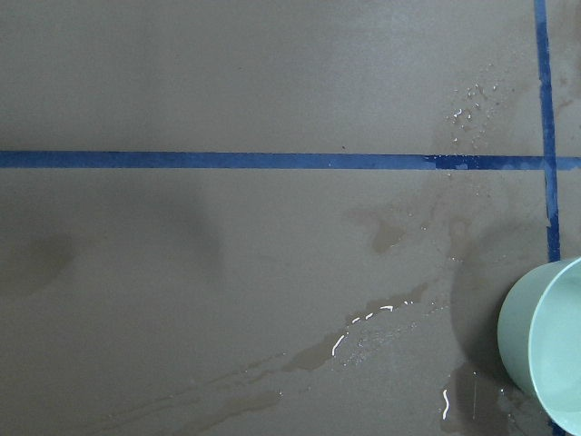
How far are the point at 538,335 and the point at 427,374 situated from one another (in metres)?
0.085

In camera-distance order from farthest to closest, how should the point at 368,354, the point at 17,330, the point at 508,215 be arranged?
the point at 508,215 → the point at 368,354 → the point at 17,330

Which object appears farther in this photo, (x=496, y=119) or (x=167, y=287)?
(x=496, y=119)

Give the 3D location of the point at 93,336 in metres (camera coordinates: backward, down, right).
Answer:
(-0.244, 0.067, -0.115)

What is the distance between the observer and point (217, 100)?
0.861ft

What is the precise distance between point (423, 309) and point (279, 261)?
104 mm

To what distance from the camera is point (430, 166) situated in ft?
0.947

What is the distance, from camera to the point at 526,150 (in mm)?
304

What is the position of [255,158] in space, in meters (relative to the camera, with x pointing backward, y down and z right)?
(-0.266, -0.039, -0.022)

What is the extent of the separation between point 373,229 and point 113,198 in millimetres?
164

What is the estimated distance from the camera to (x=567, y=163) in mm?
310

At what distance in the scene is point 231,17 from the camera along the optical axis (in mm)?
266

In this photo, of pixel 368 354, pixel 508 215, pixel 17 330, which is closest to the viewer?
pixel 17 330

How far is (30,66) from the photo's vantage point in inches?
9.54

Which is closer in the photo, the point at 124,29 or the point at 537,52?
the point at 124,29

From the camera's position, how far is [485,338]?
293mm

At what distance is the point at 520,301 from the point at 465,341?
45 mm

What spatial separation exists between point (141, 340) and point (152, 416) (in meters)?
0.046

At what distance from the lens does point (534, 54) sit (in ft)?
1.008

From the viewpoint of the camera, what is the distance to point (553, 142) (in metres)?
0.308

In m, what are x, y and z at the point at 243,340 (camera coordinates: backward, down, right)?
(-0.261, 0.074, -0.029)

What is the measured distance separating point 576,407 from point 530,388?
0.196ft
